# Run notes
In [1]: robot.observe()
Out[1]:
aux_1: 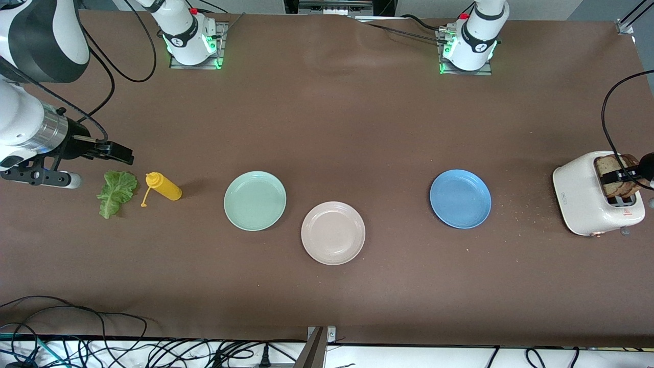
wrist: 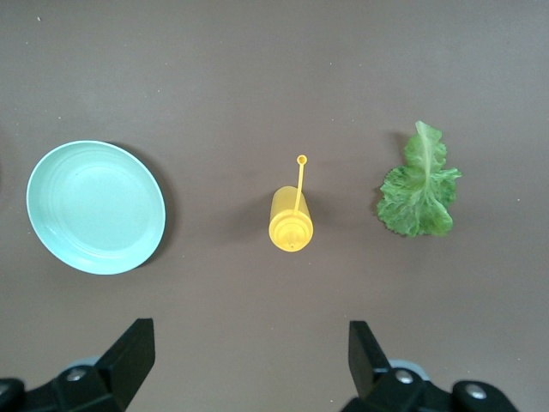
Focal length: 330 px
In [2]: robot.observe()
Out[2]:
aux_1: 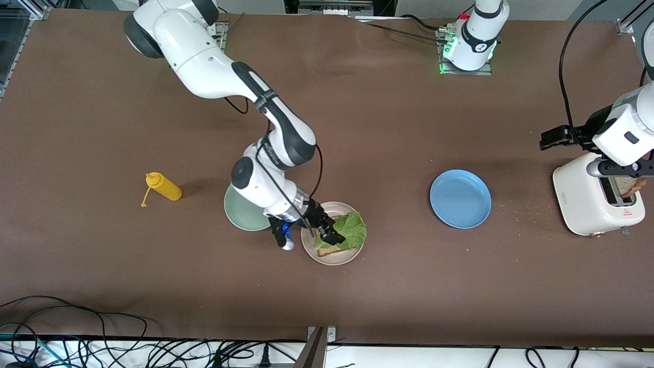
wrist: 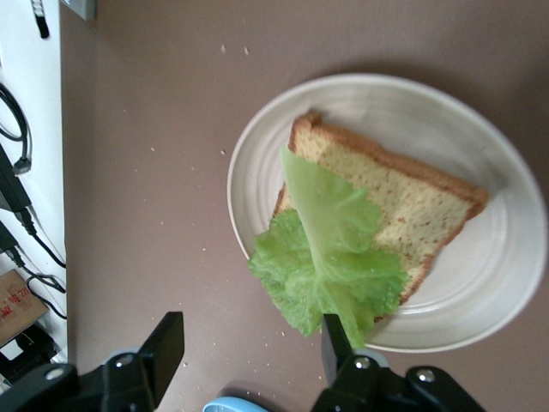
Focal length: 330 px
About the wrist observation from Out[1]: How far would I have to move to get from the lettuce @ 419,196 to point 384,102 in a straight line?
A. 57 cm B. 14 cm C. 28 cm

B

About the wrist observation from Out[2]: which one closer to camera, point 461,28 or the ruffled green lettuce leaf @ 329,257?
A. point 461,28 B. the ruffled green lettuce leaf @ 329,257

A

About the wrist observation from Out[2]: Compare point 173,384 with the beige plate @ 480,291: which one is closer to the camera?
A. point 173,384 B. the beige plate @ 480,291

B

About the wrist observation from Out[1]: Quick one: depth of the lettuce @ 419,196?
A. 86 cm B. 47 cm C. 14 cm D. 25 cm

B

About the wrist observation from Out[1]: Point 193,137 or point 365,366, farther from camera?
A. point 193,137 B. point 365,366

A

